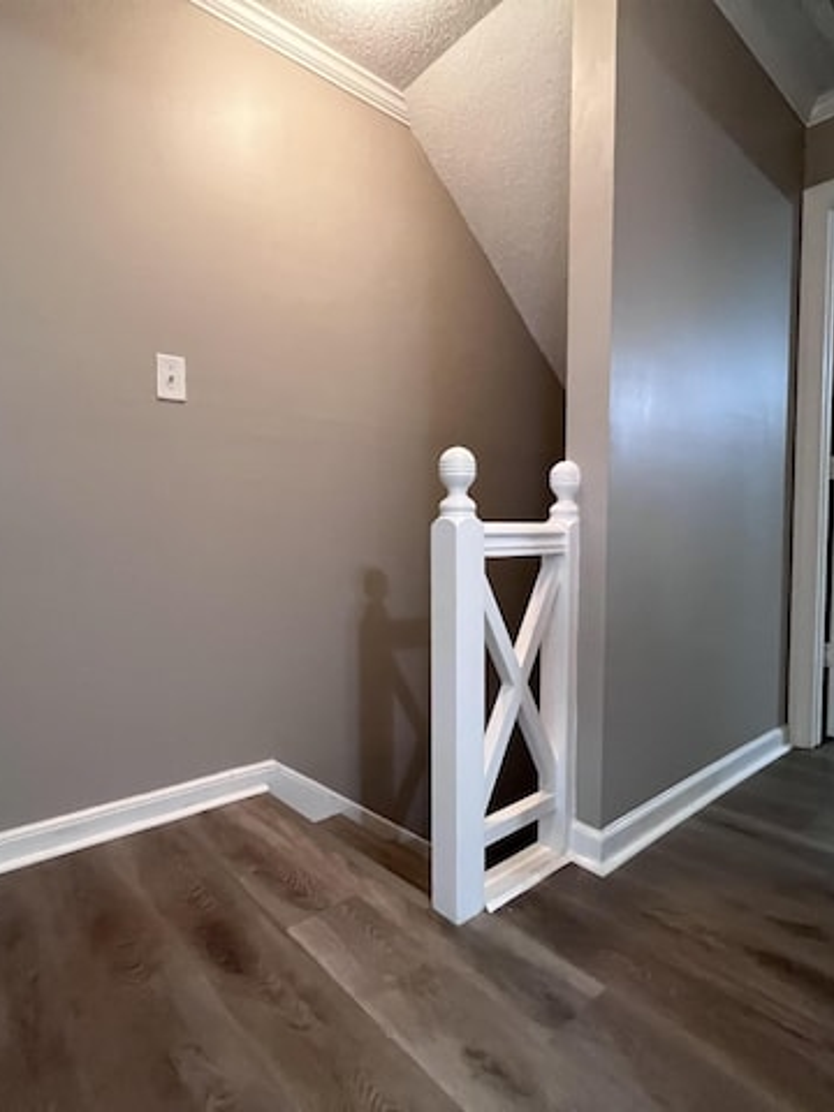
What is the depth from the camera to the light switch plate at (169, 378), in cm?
156.4
